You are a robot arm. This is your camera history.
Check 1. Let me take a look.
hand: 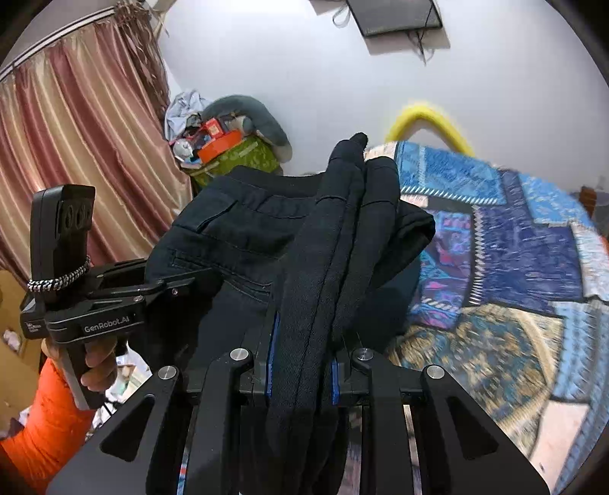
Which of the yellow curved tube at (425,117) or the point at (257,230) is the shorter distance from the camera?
The point at (257,230)
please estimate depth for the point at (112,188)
Approx. 1115 millimeters
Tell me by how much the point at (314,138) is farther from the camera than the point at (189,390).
Approx. 1293 millimeters
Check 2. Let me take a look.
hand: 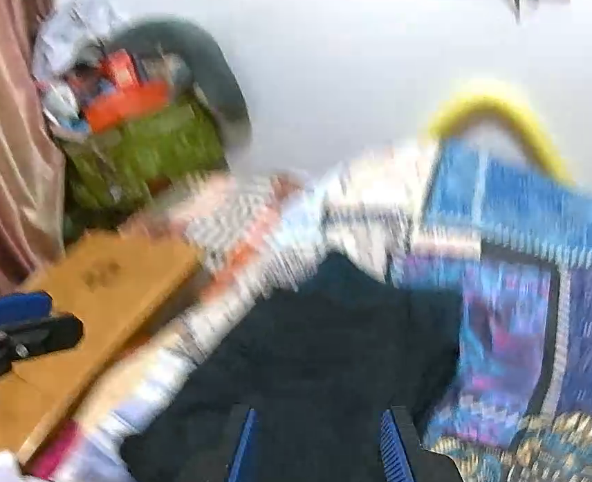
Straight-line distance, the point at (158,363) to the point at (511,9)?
Approx. 1215 millimeters
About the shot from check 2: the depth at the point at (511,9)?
Approx. 967 millimeters
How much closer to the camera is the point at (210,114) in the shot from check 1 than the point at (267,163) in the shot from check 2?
382 millimeters
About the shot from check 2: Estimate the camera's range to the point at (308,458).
Approx. 282 millimeters
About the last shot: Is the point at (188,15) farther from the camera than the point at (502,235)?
Yep
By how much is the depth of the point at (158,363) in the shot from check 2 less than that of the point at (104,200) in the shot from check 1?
629 millimeters
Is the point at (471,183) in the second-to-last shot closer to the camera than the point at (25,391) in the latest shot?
Yep
